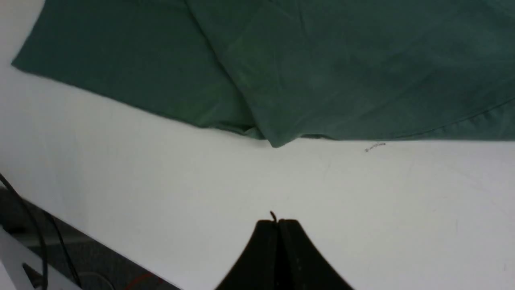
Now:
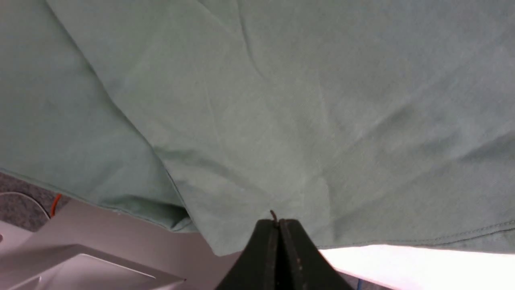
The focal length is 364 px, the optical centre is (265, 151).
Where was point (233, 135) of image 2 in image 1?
hidden
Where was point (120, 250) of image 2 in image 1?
out of view
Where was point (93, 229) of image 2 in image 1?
out of view
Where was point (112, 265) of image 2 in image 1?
out of view
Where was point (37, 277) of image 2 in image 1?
out of view
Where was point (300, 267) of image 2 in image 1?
on the gripper
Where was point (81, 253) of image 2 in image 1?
out of view
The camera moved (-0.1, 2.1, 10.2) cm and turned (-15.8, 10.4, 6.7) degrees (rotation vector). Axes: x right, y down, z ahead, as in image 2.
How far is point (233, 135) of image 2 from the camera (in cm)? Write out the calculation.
In image 1: hidden, so can't triangulate
Estimated depth: about 21.8 cm
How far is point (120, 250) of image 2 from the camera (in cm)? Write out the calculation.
In image 1: out of view, so can't triangulate
Estimated depth: about 43.4 cm
